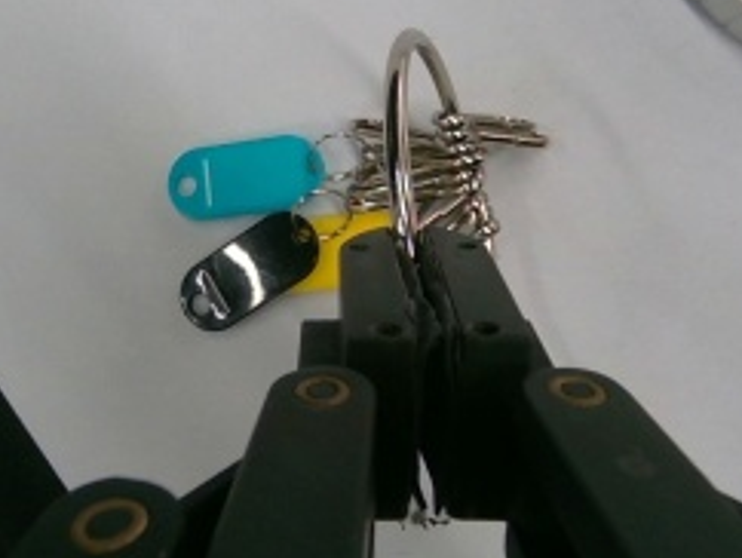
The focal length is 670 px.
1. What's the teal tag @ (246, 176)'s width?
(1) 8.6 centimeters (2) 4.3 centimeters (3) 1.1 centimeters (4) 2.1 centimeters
4
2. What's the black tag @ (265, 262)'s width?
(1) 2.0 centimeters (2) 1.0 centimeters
1
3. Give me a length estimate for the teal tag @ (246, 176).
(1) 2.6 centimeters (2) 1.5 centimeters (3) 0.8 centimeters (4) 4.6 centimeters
4
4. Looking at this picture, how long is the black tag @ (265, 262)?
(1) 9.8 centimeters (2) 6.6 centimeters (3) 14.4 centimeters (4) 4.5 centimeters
4
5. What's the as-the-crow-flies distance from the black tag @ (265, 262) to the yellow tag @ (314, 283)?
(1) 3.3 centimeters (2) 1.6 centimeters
2
